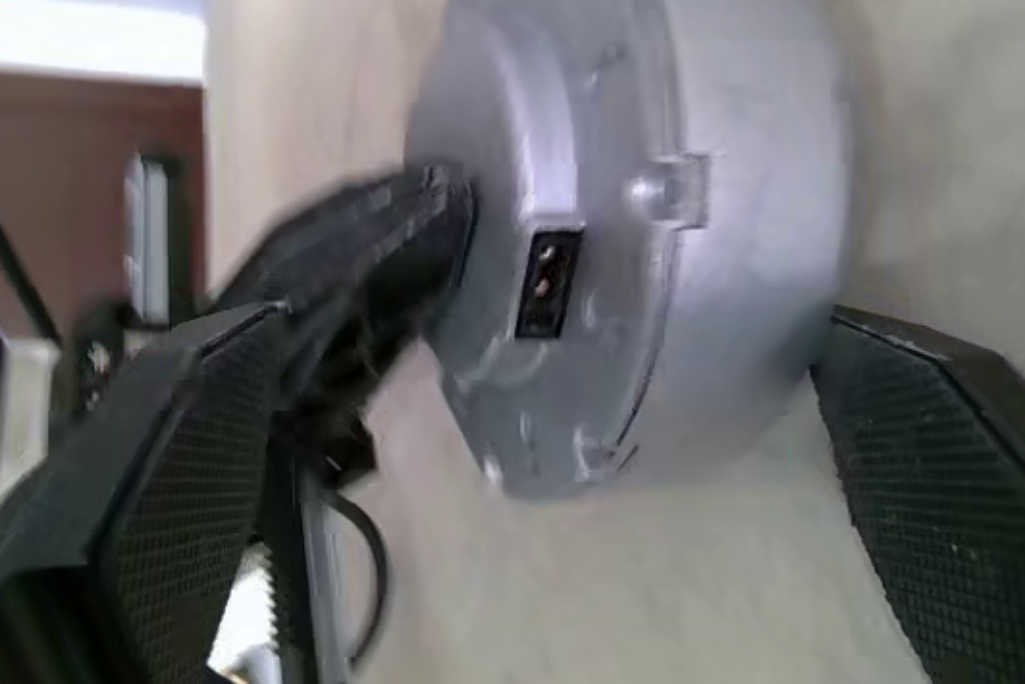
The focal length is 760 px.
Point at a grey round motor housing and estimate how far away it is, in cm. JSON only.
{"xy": [740, 120], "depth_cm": 8.1}
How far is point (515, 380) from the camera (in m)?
0.11
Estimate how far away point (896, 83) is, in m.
0.10
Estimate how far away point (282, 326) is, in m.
0.10
